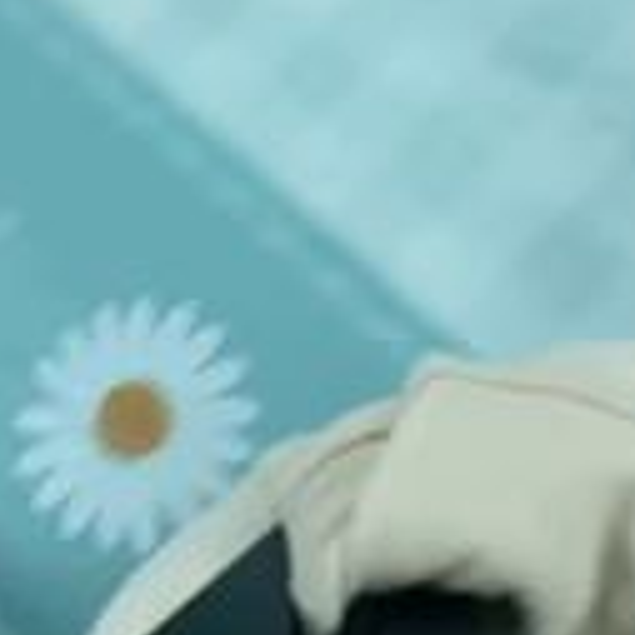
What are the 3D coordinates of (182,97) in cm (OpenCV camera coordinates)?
(-5.4, -8.8, 45.7)

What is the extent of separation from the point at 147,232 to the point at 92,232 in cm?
2.3

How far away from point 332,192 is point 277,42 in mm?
70

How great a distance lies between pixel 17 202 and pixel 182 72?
8.5cm

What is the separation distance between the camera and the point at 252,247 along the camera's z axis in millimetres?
430

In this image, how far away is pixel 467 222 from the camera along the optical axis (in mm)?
413

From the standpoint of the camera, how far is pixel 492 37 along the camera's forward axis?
0.43 metres

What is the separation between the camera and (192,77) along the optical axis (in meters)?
0.46

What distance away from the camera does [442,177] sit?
1.378 ft

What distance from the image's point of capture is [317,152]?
0.43 meters

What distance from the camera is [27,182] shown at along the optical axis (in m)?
0.47

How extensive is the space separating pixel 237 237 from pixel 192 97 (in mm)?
65

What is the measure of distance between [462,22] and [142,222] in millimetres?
145

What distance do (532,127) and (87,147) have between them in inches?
6.95

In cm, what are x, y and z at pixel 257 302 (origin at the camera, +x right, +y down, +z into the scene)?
(-2.2, -0.6, 42.3)

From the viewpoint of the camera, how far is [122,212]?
0.45 m

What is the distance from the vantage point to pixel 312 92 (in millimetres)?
443

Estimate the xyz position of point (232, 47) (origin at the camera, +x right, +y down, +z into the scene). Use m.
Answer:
(-0.034, -0.108, 0.458)
